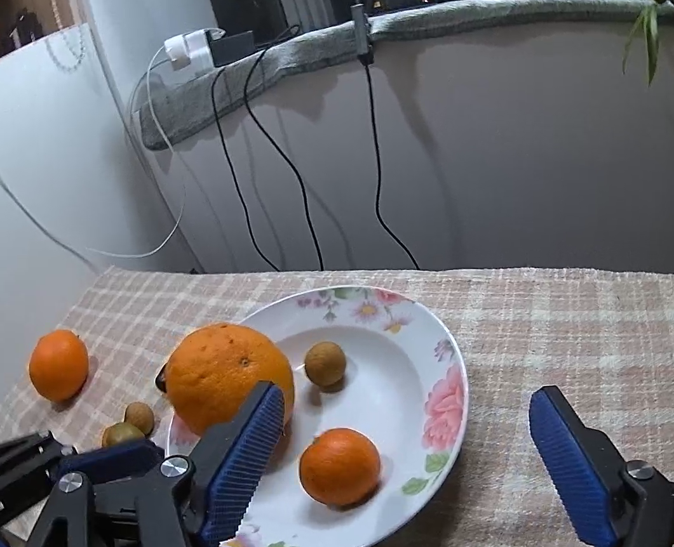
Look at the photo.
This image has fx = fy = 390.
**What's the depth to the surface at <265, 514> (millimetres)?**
170 millimetres.

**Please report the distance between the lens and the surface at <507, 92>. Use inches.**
Depth: 13.4 inches.

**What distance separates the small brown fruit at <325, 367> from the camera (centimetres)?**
I'd say 22.7 centimetres.

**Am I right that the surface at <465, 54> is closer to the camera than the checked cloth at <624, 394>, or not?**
no

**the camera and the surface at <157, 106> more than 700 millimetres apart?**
no

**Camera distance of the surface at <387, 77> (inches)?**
I'd estimate 15.1 inches.

